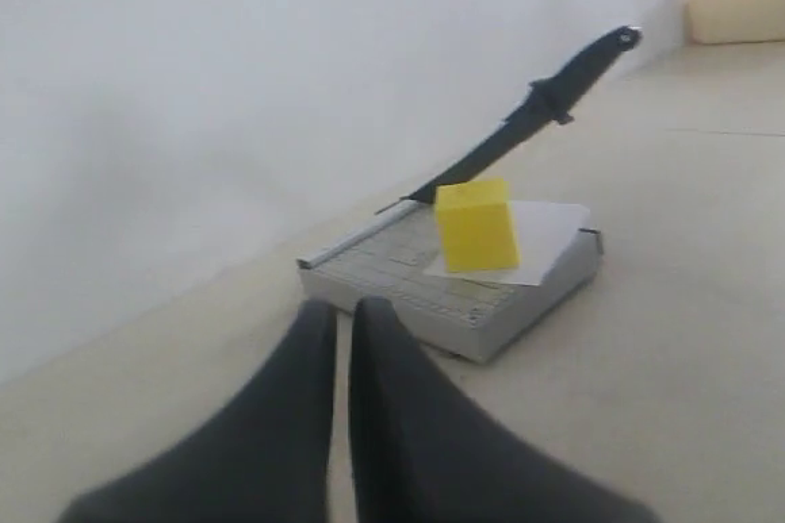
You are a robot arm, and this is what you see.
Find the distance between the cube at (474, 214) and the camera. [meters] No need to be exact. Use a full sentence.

Seen from the camera, the cube at (474, 214) lies at a depth of 0.55 m.

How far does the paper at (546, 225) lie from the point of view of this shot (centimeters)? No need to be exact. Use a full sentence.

The range from the camera to the paper at (546, 225) is 62 cm.

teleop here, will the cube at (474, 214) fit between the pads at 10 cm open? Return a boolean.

True

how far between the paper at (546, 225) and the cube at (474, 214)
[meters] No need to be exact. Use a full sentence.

The 3D distance between the paper at (546, 225) and the cube at (474, 214) comes to 0.11 m.

